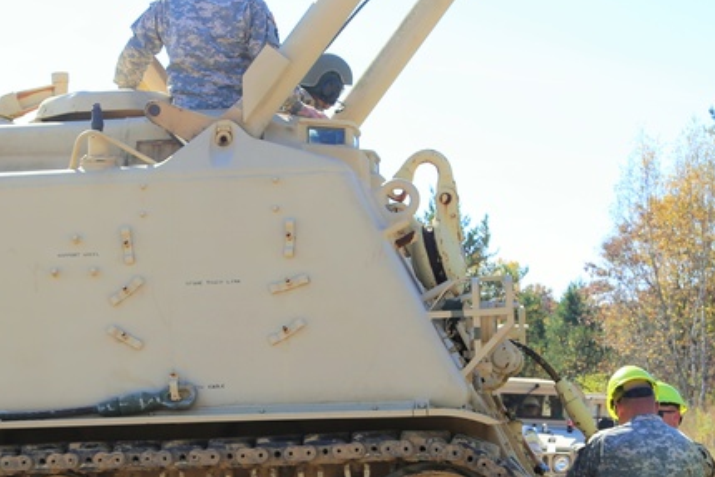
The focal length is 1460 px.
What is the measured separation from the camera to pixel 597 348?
46.4 m

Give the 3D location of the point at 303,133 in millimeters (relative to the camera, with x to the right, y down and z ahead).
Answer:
(-303, -579, 8197)

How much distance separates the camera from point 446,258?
331 inches

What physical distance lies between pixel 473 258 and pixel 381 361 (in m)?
26.6

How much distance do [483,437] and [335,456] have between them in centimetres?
98

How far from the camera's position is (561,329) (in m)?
49.5

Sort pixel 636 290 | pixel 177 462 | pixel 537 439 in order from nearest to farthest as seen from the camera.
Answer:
pixel 177 462 → pixel 537 439 → pixel 636 290

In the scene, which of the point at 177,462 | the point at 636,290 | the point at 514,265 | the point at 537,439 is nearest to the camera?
the point at 177,462

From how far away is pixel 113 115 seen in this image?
8.43 m

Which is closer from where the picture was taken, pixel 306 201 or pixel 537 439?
pixel 306 201

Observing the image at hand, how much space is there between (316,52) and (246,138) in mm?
756

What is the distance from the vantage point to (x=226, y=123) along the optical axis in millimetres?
7606

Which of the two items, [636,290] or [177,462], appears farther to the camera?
[636,290]

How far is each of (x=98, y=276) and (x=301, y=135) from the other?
5.01ft

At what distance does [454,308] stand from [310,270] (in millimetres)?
807

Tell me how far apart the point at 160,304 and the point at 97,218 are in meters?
0.57

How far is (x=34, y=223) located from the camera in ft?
24.3

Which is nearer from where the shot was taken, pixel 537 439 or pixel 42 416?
pixel 42 416

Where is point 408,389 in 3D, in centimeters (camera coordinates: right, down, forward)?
(24, 73, 713)

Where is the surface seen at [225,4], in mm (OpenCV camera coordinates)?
(-770, -1356, 8574)

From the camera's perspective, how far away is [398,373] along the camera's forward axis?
7159 mm

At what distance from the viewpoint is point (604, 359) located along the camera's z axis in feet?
151

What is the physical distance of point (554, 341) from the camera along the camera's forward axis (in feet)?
153
